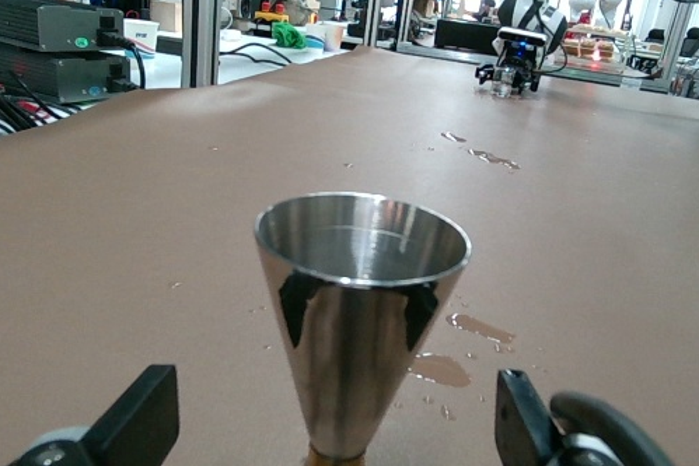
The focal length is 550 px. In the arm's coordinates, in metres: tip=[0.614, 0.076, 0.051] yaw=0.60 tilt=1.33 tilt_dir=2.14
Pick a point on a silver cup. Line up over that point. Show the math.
Silver cup: at (362, 269)
Going straight down, the gripper lands at: (337, 397)
Offset right in the picture ≈ 0.002 m
Offset up in the picture ≈ -0.011 m, after correcting for the viewing angle (in raw pixels, the point is above the landing spot)
Picture right, in the arm's axes = (cos(yaw), sin(yaw)) = (cos(0.60), sin(0.60)) = (0.825, 0.565)
Picture up, in the arm's axes = (-sin(yaw), cos(yaw)) = (-0.565, 0.825)
Move = offset right × picture right + offset up × picture up = 0.002 × (0.825, 0.565) + (-0.011) × (-0.565, 0.825) = (0.008, -0.008) m
Goal = tip + move = (0.614, 0.076) + (0.008, -0.008) = (0.622, 0.068) m
Distance to move = √(0.008² + (-0.008)²) = 0.011 m
Lined up before the move (within 0.02 m)? 0.011 < 0.02, so yes
